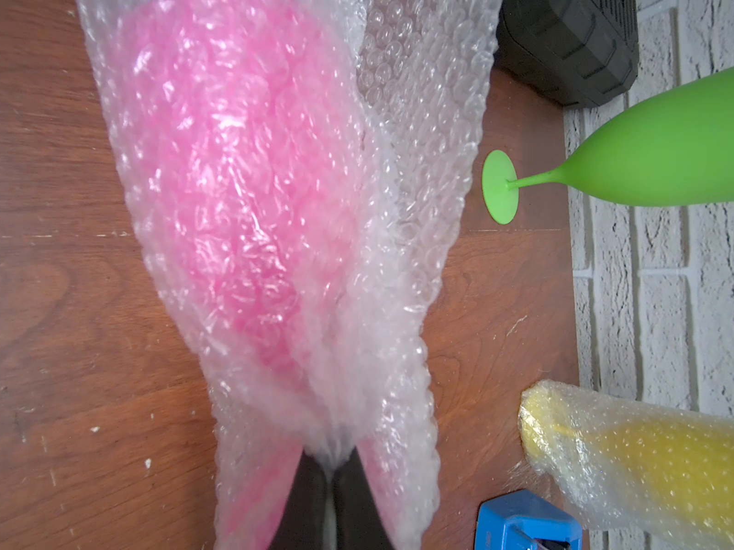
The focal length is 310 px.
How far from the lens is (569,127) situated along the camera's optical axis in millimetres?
477

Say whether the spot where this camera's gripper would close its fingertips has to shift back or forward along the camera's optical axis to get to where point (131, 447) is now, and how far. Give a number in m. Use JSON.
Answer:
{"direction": "forward", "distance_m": 0.028}

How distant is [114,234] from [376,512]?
135 mm

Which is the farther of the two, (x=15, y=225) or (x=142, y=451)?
(x=142, y=451)

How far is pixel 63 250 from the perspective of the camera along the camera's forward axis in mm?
108

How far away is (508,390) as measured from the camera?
34.5cm

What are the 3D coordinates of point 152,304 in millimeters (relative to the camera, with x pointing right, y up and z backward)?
(-96, -12, -128)

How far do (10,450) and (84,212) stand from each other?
0.086 m

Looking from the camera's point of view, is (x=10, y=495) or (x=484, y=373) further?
(x=484, y=373)

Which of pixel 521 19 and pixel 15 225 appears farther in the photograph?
pixel 521 19

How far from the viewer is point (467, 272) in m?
0.294

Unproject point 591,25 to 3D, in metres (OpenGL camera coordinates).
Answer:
(0.211, 0.221, -0.317)

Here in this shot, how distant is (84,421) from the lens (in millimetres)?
113

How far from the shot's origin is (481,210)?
0.312 meters

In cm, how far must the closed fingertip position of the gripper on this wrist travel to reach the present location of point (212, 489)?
9.7

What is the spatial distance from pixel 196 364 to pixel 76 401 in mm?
45

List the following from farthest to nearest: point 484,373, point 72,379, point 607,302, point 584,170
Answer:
1. point 607,302
2. point 484,373
3. point 584,170
4. point 72,379

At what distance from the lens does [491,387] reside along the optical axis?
1.056ft

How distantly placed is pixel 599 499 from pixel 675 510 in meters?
0.057

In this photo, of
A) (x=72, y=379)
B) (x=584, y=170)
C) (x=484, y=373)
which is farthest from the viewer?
(x=484, y=373)

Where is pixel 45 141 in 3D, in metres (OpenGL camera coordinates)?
(-0.124, 0.048, -0.104)

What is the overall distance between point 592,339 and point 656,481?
0.257 m

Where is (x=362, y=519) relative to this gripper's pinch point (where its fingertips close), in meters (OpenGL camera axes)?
(0.009, 0.004, 0.033)

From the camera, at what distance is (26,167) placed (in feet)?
0.330

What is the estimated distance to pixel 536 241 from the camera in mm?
397

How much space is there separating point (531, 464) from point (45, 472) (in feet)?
1.390

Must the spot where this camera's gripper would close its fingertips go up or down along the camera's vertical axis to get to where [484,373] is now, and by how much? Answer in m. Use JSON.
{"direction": "down", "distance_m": 0.039}
